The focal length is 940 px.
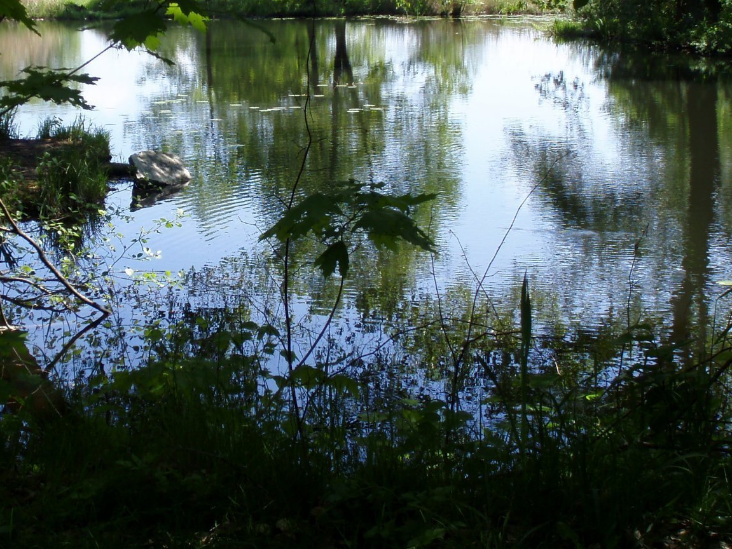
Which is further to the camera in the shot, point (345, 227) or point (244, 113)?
point (244, 113)

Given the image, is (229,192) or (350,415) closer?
(350,415)

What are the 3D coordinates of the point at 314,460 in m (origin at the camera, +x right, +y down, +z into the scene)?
(-0.18, 0.62, 3.22)

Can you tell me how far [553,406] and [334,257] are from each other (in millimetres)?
1231

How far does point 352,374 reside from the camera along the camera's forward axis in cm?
557

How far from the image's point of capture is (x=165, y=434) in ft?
11.4

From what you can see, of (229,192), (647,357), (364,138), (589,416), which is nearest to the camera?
(589,416)

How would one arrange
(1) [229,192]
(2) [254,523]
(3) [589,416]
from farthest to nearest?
(1) [229,192], (3) [589,416], (2) [254,523]

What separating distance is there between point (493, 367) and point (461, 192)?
18.6 ft

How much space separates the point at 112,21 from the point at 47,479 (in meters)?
1.73

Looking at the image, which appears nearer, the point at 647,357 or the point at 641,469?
the point at 641,469

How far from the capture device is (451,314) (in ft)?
23.0

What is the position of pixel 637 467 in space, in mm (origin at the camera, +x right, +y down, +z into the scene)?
(803, 573, 3015)

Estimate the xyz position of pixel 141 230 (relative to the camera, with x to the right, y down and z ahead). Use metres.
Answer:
(-2.10, -0.41, 8.67)

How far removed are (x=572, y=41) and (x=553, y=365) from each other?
27.9 metres

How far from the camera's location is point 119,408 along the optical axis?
398 centimetres

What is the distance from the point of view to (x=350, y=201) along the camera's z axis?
2.90 meters

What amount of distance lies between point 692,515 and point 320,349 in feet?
11.3

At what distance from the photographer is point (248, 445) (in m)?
3.31

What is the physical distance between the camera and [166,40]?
30539 mm

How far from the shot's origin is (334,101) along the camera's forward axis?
18075mm

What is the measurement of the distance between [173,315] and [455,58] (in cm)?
2041

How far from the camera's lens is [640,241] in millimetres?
8055
